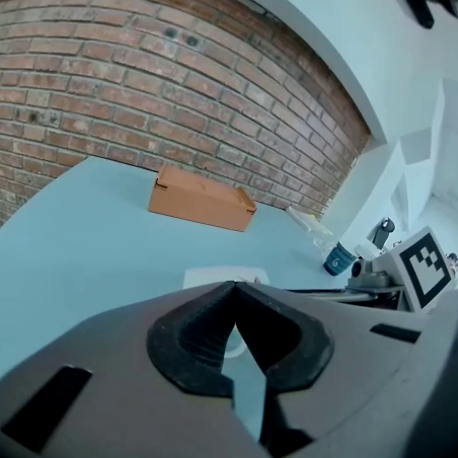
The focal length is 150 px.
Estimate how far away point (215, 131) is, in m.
0.48
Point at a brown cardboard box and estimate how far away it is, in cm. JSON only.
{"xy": [183, 195], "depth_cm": 30.0}
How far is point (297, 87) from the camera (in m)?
0.46
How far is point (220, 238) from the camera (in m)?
0.33
